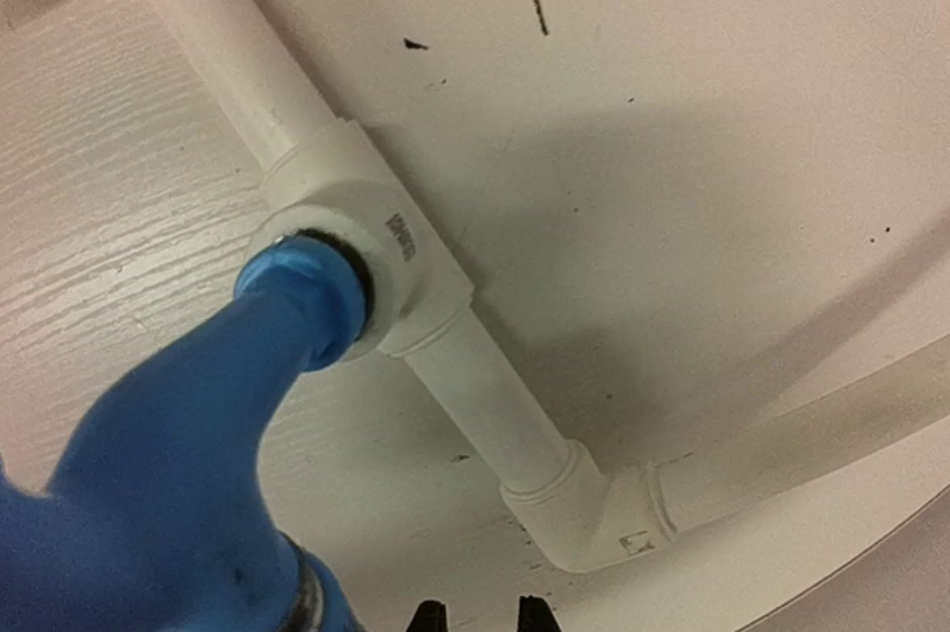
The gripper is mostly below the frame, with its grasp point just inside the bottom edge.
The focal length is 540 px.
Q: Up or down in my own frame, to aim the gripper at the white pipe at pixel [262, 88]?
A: Up.
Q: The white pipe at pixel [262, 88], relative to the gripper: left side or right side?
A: Left.
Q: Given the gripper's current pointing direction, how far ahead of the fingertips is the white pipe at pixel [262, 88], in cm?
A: Around 8.6 centimeters.
